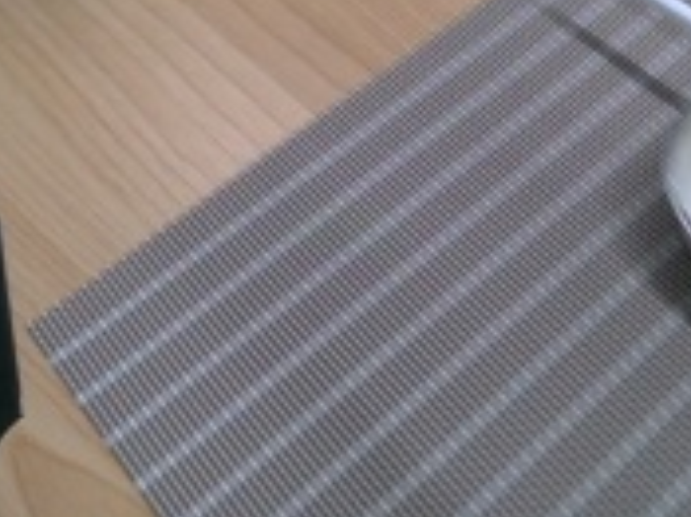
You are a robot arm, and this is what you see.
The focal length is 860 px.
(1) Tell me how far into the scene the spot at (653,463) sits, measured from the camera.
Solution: 184 mm
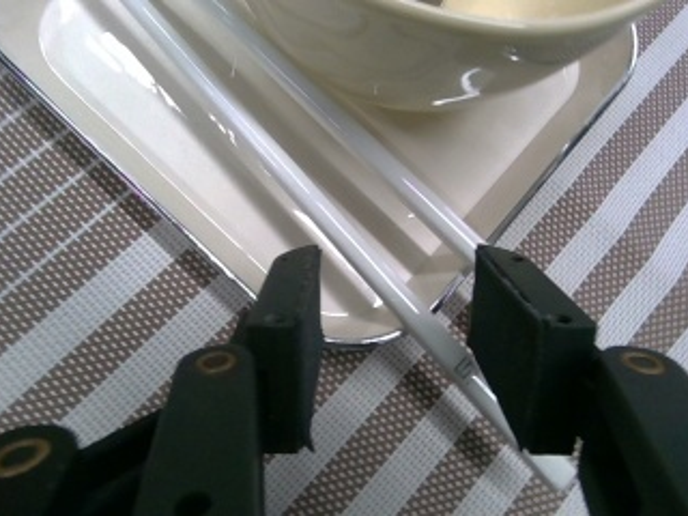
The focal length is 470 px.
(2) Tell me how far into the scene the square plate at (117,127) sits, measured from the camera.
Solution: 133 mm
